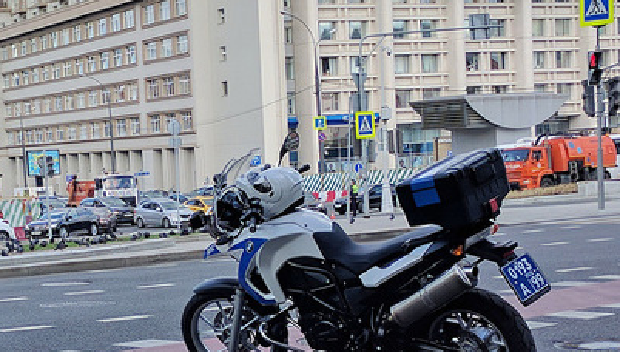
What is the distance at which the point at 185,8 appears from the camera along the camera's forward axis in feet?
260

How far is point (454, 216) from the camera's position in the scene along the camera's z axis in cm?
652

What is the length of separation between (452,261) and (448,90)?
74308mm

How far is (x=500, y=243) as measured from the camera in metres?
6.69

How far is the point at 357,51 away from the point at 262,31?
24.1ft

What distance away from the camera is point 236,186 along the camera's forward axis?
24.2 feet

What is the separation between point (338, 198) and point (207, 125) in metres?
39.9

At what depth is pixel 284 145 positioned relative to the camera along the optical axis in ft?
23.4

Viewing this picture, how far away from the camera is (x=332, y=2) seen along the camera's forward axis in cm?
7719

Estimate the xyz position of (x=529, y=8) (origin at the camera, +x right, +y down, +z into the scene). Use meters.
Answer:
(15.03, -11.46, 81.92)

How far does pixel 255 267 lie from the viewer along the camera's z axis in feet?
24.2

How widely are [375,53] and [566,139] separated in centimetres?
2539

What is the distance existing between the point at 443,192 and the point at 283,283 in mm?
1310

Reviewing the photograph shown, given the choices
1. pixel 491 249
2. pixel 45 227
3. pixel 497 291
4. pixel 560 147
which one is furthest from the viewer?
pixel 560 147

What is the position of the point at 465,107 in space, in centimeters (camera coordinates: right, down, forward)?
(654, -289, 5011)

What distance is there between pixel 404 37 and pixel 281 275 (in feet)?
237

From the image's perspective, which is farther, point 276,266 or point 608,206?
point 608,206

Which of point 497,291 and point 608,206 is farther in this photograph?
point 608,206

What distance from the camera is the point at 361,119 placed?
3550 centimetres

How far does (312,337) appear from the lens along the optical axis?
7.10m

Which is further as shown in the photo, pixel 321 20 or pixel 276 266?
pixel 321 20

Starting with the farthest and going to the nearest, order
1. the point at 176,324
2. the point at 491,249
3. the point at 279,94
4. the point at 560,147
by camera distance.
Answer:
the point at 279,94 > the point at 560,147 > the point at 176,324 > the point at 491,249

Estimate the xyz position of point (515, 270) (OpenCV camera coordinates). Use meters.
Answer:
(1.13, 0.52, 6.46)
